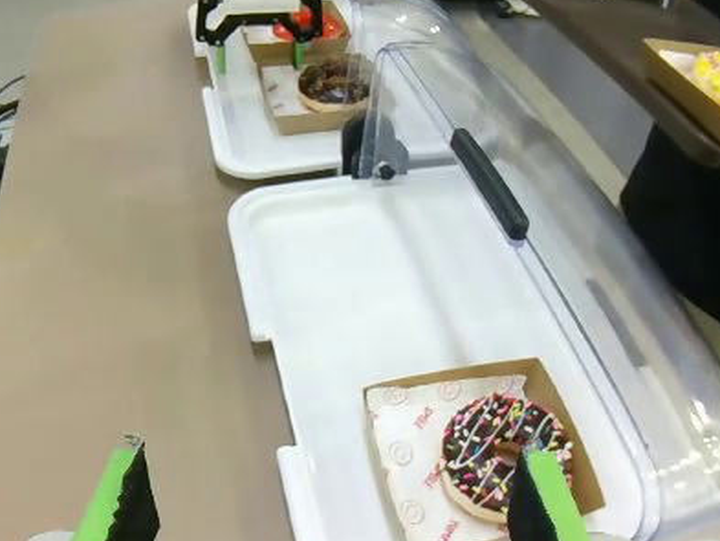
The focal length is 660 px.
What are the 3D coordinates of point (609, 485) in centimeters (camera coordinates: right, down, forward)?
(18.2, 15.1, 44.0)

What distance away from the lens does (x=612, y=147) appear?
2.29 m

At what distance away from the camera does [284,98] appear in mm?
782

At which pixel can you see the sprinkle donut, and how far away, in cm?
(497,452), 43.0 cm

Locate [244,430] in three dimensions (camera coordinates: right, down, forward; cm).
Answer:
(-8.4, 11.8, 47.7)

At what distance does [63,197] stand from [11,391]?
24.7 centimetres

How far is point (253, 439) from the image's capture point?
1.545 feet

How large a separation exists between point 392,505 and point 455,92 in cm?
29.8

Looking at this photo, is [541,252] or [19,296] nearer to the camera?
[541,252]

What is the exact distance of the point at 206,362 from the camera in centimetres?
51.6

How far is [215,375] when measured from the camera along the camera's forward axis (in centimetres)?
50.9

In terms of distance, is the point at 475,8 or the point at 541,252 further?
the point at 475,8

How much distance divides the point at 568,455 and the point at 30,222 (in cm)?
54.8

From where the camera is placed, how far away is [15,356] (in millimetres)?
506

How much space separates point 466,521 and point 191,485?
0.19 meters

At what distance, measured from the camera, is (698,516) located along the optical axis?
0.905ft

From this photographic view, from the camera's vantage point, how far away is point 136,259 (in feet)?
1.94

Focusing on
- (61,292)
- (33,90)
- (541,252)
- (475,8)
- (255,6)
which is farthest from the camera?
(475,8)
